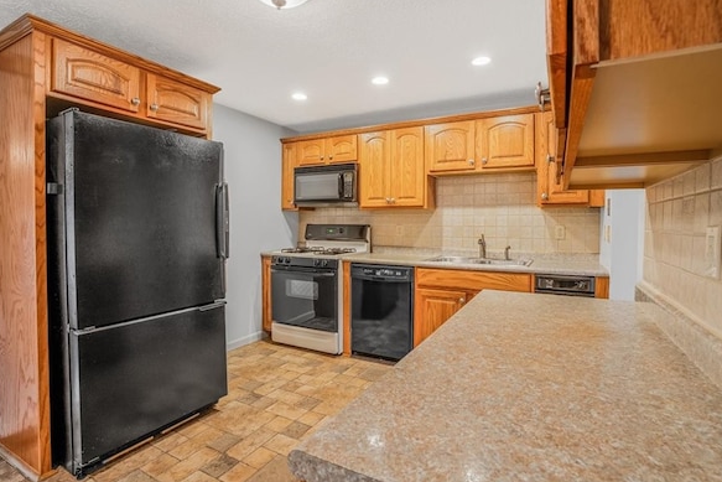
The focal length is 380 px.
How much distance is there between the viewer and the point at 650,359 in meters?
0.84

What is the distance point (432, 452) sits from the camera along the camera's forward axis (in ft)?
1.67

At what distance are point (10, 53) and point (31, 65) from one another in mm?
283

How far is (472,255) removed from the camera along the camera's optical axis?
3405mm

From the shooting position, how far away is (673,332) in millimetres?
951

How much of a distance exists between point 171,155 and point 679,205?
219 cm

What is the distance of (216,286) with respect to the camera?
232 centimetres

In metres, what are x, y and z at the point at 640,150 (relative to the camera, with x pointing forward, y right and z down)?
(0.77, 0.58, -0.19)

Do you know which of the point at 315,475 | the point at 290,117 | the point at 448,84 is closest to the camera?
the point at 315,475

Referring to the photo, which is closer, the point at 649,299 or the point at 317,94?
the point at 649,299

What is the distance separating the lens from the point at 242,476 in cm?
180

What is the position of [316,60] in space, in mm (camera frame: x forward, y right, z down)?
(2376, -282, -1151)

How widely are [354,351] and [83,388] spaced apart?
1.99 meters

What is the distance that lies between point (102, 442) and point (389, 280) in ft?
6.72

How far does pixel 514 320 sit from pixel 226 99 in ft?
9.59

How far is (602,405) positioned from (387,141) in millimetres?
3029

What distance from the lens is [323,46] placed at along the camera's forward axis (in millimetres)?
2199

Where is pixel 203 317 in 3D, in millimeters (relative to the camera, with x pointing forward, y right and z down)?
(2264, -931, 453)

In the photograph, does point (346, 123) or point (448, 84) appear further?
point (346, 123)

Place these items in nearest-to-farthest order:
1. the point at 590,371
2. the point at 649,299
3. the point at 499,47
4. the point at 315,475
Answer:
the point at 315,475 → the point at 590,371 → the point at 649,299 → the point at 499,47

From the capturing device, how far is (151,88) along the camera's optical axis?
6.83 ft

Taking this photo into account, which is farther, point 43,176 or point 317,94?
point 317,94

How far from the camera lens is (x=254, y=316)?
3.74m
